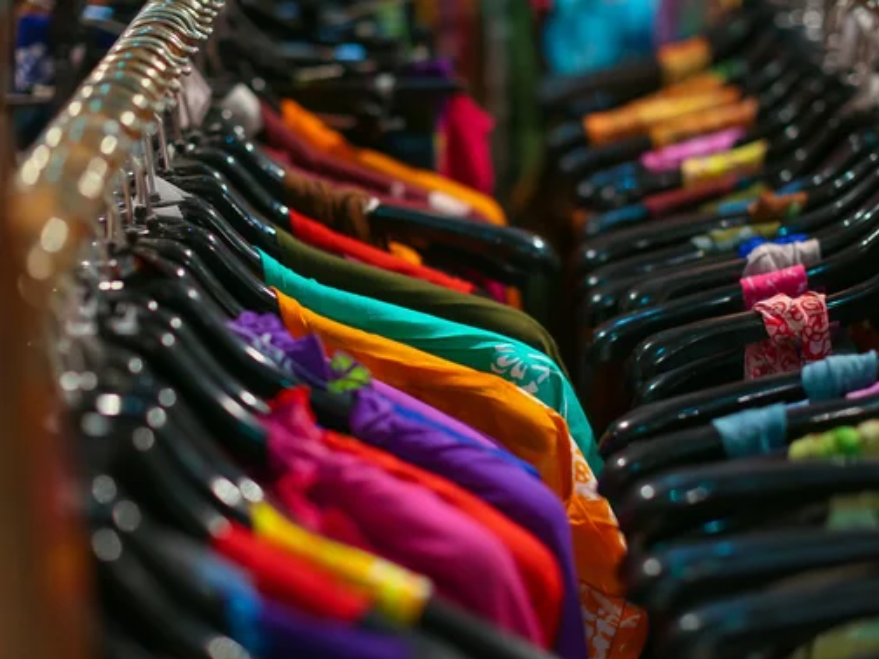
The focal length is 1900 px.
Given 50 centimetres, is the purple shirt at pixel <471, 476> nearer the camera than that? Format: JSON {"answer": false}
Depth reading at the spot at pixel <878, 332>? Give it in centimeters. Format: JSON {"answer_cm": 140.5}
How far is the magenta shirt at pixel <398, 525> from the turquoise fabric at pixel <447, 344>? Give it in centimeters. Format: JSON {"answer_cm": 26.1}
So how far away from us is the magenta shirt at pixel <398, 525> in this picture? Give it in centimeters. Format: JSON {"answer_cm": 108.7}
Depth estimate for the turquoise fabric at pixel <447, 344>, please. Give it in centimeters. Format: JSON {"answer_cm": 132.5}
